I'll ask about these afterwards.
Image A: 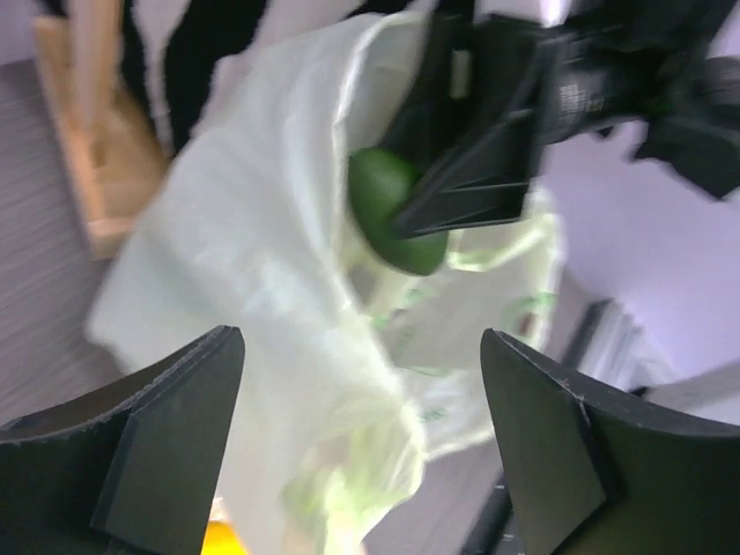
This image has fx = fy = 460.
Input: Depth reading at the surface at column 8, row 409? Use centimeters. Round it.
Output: ~36 centimetres
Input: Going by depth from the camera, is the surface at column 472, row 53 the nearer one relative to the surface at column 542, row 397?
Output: No
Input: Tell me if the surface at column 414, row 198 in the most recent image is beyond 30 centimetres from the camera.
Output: No
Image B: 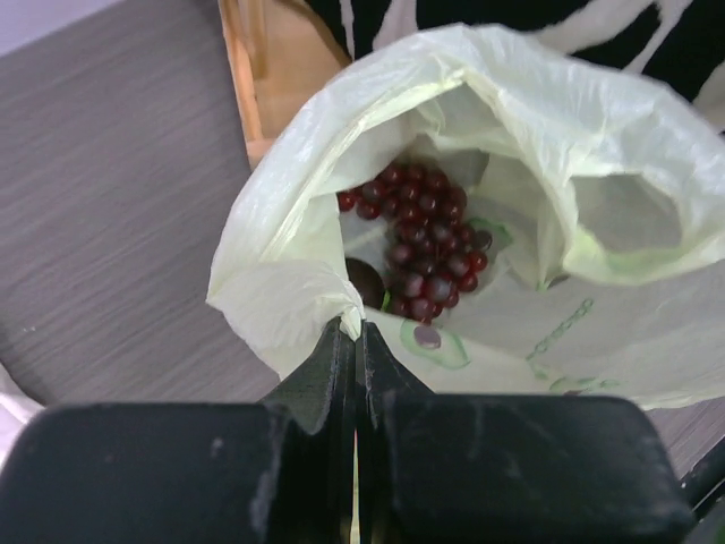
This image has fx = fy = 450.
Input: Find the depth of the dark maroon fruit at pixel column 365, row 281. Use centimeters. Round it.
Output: ~38 centimetres
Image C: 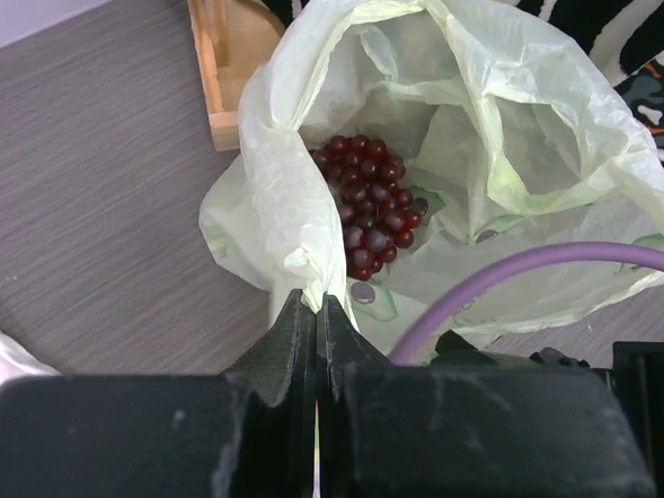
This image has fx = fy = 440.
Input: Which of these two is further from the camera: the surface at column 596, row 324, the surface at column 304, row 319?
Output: The surface at column 596, row 324
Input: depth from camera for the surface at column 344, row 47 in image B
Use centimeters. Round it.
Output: ~41 centimetres
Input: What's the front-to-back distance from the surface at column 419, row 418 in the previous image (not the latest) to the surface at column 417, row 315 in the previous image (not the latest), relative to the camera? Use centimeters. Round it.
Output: ~34 centimetres
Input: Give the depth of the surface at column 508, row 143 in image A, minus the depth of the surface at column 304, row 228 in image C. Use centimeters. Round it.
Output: 8 centimetres
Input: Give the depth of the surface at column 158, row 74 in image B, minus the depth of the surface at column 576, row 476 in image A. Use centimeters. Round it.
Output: 33 centimetres
